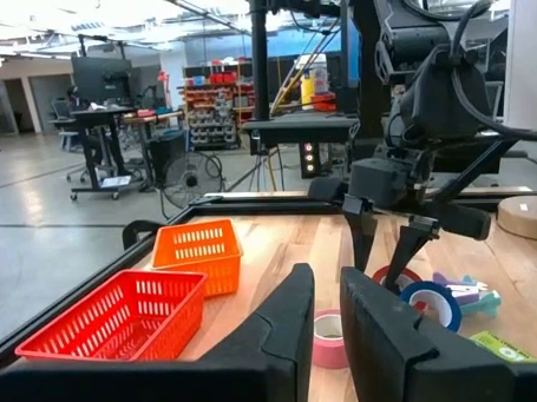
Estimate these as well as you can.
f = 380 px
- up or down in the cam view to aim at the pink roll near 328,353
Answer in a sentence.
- Aiming the end effector at the pink roll near 328,353 requires, in the camera image, a move down.
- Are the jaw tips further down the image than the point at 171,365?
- No.
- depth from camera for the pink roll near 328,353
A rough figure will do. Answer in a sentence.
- The range from the camera to the pink roll near 328,353 is 383 millimetres.
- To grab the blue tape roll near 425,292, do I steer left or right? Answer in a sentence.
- Aligning the TCP with the blue tape roll near 425,292 requires a shift to the right.
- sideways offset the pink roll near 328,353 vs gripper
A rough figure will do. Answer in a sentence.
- The arm's lateral step to align the jaws with the pink roll near 328,353 is 26 millimetres right.
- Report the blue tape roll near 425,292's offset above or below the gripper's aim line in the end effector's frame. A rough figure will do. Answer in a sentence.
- In the gripper frame, the blue tape roll near 425,292's up/down displacement from the approach line is 163 millimetres down.
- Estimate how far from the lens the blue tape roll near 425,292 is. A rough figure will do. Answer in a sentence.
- The range from the camera to the blue tape roll near 425,292 is 412 millimetres.
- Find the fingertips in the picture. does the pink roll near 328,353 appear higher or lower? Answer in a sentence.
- In the picture, the pink roll near 328,353 appears lower than the fingertips.
